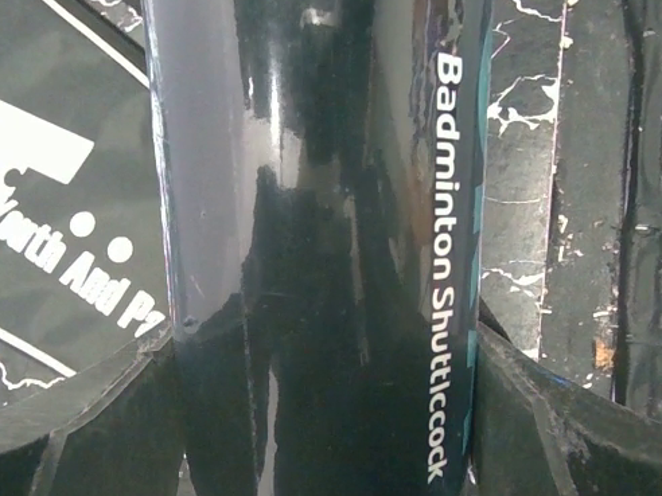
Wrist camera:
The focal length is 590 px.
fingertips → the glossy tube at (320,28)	8.2 centimeters
